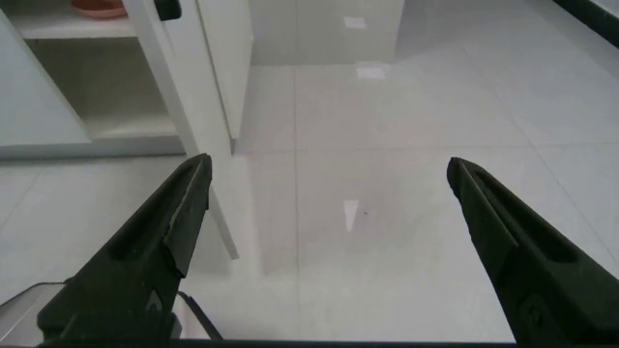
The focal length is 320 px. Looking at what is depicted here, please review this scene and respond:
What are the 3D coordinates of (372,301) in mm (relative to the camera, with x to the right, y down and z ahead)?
(144, 285, 704)

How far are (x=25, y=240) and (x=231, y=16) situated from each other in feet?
2.603

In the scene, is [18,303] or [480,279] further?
[480,279]

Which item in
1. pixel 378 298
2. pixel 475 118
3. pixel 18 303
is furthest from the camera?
pixel 475 118

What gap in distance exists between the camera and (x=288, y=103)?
1.135 m

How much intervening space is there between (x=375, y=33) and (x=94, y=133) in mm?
1055

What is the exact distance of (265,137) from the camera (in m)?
1.031

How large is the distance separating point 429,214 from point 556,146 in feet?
1.743

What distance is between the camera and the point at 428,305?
696 mm

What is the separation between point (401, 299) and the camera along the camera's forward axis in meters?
0.705

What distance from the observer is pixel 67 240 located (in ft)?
2.625

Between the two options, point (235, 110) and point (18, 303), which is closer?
point (18, 303)

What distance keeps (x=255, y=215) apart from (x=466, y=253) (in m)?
0.542

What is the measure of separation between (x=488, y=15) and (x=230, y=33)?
1371mm

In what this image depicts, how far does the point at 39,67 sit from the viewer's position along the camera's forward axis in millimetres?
700

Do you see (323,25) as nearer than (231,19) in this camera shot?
No

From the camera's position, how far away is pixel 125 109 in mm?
923

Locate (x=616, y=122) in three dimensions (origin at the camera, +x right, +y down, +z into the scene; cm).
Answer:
(105.1, -17.6, 106.5)

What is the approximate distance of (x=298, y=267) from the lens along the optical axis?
2.469ft

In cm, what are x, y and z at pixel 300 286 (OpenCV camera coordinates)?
(-1.8, 26.0, 72.4)

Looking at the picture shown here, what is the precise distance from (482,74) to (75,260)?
147.4 cm

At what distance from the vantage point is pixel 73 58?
1.087 meters

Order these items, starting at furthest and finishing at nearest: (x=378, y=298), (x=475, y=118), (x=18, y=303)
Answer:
(x=475, y=118), (x=378, y=298), (x=18, y=303)
